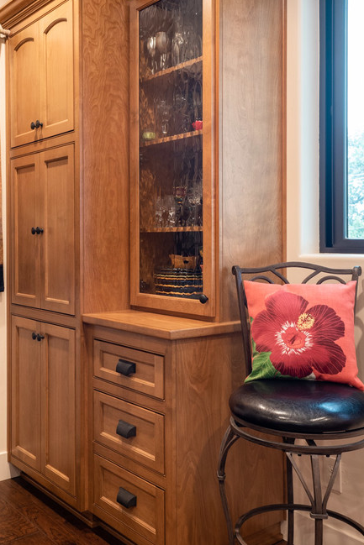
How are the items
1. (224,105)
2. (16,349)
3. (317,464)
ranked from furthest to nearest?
1. (16,349)
2. (224,105)
3. (317,464)

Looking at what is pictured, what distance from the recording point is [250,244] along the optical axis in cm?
214

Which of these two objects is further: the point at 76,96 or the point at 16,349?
the point at 16,349

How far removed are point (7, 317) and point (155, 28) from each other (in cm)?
155

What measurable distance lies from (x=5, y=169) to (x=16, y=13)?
29.1 inches

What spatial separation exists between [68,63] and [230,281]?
113cm

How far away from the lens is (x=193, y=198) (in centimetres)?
215

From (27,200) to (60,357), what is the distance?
2.52ft

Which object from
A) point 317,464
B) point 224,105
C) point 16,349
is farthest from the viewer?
point 16,349

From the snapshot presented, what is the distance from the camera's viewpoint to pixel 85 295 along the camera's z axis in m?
2.36

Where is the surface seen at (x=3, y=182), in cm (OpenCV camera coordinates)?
(-89, -45, 287)

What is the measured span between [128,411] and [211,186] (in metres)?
0.87

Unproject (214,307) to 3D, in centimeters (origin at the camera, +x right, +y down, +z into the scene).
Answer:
(11, 12, 205)

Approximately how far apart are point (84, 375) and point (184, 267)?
611mm

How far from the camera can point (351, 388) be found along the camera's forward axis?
1746mm

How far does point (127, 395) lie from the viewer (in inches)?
84.8

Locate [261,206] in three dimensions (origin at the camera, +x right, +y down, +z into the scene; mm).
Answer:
(292, -247, 2176)

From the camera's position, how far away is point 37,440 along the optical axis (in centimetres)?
266

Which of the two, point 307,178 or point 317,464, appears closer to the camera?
point 317,464

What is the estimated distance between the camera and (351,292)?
1.84 meters

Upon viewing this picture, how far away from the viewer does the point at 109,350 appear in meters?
2.25

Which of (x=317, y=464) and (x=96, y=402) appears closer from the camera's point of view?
(x=317, y=464)

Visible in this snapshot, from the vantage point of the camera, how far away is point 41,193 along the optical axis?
260 cm
